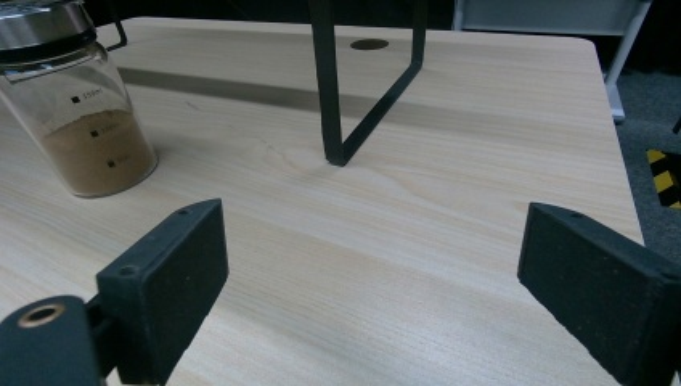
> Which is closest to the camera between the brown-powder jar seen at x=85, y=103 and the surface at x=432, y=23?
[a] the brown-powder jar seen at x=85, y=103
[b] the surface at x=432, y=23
a
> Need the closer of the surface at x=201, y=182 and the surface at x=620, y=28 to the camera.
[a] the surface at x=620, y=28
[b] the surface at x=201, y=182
b
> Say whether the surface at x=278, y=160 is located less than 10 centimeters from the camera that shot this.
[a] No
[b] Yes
a
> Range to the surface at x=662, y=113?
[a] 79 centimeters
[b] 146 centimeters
b
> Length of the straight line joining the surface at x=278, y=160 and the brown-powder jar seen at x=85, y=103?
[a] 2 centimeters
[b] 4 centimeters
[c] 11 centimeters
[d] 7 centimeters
c
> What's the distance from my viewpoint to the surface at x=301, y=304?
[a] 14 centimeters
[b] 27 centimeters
a
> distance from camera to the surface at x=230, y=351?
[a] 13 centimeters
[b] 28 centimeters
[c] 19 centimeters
a
